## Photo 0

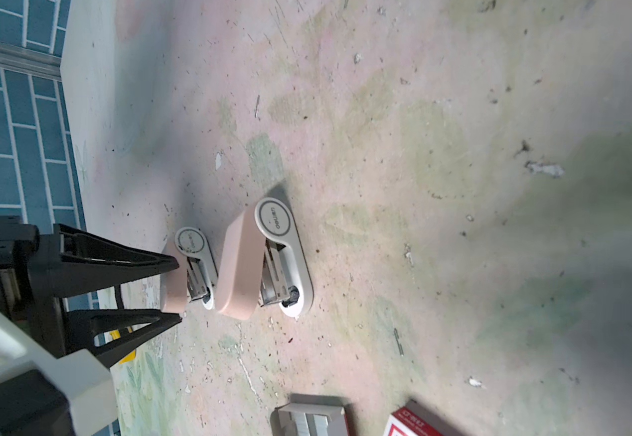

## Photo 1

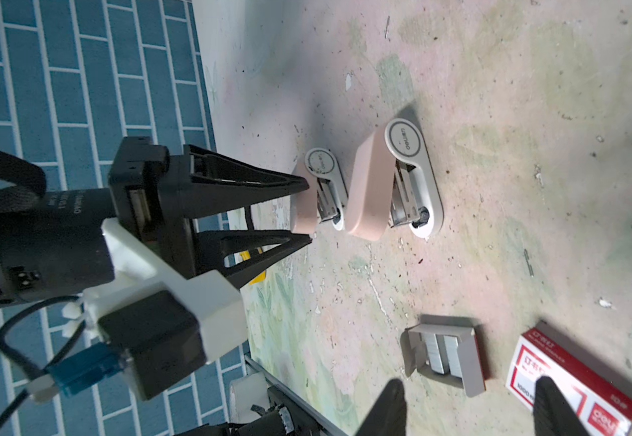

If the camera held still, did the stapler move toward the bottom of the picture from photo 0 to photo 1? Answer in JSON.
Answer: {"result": "no"}
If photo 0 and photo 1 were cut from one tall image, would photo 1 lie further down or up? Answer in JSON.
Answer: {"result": "down"}
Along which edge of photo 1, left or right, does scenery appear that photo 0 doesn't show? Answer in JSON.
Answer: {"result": "left"}
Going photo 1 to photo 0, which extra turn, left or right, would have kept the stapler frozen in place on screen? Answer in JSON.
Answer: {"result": "left"}
